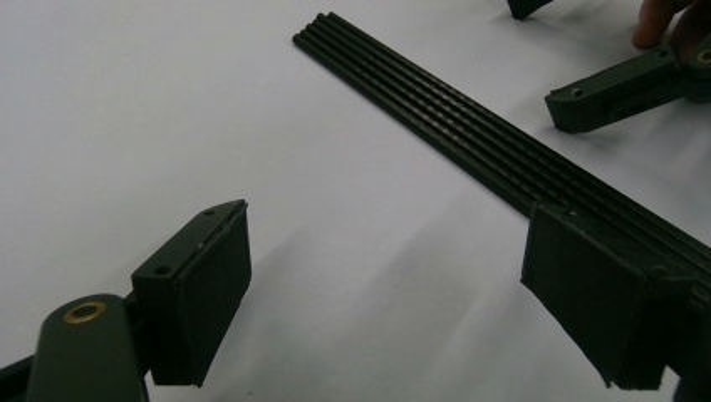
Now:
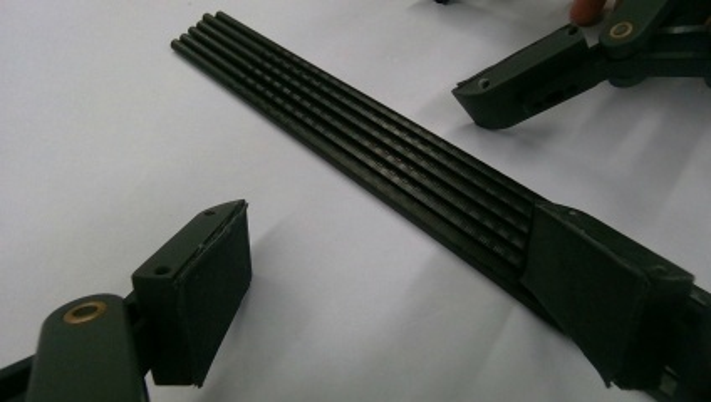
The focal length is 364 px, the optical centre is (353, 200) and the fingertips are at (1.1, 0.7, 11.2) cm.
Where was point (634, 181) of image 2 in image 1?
[695, 186]
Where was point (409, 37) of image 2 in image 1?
[494, 47]
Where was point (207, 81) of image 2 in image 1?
[325, 72]
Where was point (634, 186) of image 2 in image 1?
[695, 190]
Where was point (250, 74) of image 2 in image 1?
[364, 69]
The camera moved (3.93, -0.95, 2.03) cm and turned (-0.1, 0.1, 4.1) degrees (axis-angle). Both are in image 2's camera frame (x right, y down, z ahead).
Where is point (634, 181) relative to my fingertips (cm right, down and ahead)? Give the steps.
In image 1: (695, 186)
Lens distortion: small
Without the rotation = (695, 186) rotated by (0.1, -0.1, -4.1) degrees = (692, 161)
Shift in x = 692 - 634 = 58 px
Pixels from centre = 692 - 353 = 339 px
Depth = (focal length × move right - pixels from centre × move ahead) / shift = (364 × 3.93 - 339 × 2.03) / 58 = (1430.52 - 688.17) / 58 = 742.35 / 58 = 12.8 cm
Right of the camera = (x - centre x) × depth / focal length = (634 - 353) × 12.8 / 364 = 9.9 cm
Down from the camera = (y - centre y) × depth / focal length = (181 - 200) × 12.8 / 364 = -0.7 cm
Offset = (right, down, depth) - fingertips = (9.9, -0.7, 12.8) - (1.1, 0.7, 11.2) = (8.8, -1.4, 1.6) cm
Is that point where the fingertips would close? no
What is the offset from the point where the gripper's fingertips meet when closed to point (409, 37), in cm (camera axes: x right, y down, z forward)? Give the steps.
In image 1: (494, 47)
Lens distortion: small
Without the rotation = (494, 47) rotated by (0.1, -0.1, -4.1) degrees = (482, 37)
Shift in x = 482 - 409 = 73 px
Pixels from centre = 482 - 353 = 129 px
Depth = (focal length × move right - pixels from centre × move ahead) / shift = (364 × 3.93 - 129 × 2.03) / 73 = (1430.52 - 261.87) / 73 = 1168.65 / 73 = 16.0 cm
Right of the camera = (x - centre x) × depth / focal length = (409 - 353) × 16.0 / 364 = 2.5 cm
Down from the camera = (y - centre y) × depth / focal length = (37 - 200) × 16.0 / 364 = -7.2 cm
Offset = (right, down, depth) - fingertips = (2.5, -7.2, 16.0) - (1.1, 0.7, 11.2) = (1.4, -7.9, 4.8) cm
Is that point where the fingertips would close? no
